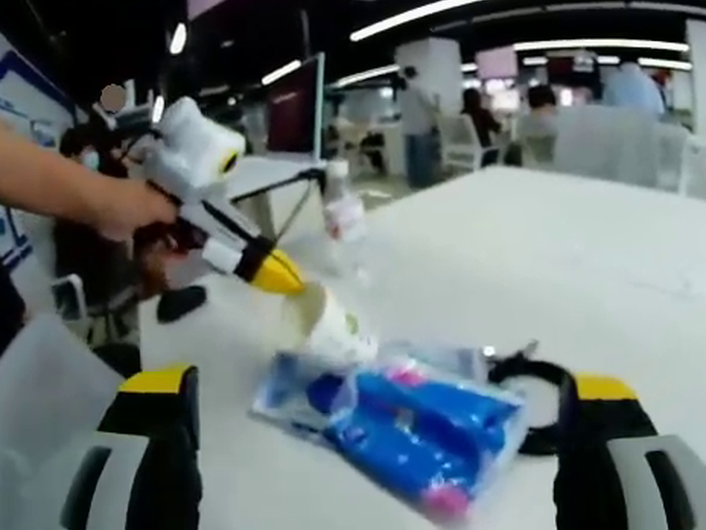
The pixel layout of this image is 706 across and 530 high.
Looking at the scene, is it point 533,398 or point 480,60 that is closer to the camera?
point 533,398

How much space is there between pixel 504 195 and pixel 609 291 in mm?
480

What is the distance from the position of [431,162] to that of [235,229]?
3.487 metres

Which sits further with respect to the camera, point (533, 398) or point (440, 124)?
point (440, 124)

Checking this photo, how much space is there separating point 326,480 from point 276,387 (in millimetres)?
113

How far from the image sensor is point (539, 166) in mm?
2044

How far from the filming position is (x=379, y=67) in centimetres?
486.2

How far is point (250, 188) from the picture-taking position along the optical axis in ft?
2.015

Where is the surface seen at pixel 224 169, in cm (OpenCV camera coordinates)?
(-11.3, -8.0, 25.7)

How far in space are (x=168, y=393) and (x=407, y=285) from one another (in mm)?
404

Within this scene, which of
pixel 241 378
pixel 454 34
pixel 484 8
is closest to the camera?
pixel 241 378

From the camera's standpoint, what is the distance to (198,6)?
59.4 centimetres

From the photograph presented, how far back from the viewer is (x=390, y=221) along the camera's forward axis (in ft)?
2.328

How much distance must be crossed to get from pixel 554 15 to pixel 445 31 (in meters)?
2.034

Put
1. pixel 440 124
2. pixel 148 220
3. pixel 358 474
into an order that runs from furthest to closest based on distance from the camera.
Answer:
1. pixel 440 124
2. pixel 148 220
3. pixel 358 474

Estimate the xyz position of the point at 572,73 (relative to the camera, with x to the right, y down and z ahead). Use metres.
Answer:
(2.169, -1.841, 2.216)

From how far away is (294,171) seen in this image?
0.660 meters

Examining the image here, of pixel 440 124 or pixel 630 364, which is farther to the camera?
pixel 440 124

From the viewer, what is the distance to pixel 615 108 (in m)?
0.794

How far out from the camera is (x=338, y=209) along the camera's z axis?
463mm

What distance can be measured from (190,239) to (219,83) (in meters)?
5.477

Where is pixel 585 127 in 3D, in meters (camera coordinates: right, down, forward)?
(0.887, -0.507, 0.915)

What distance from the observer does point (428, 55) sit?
14.790 ft
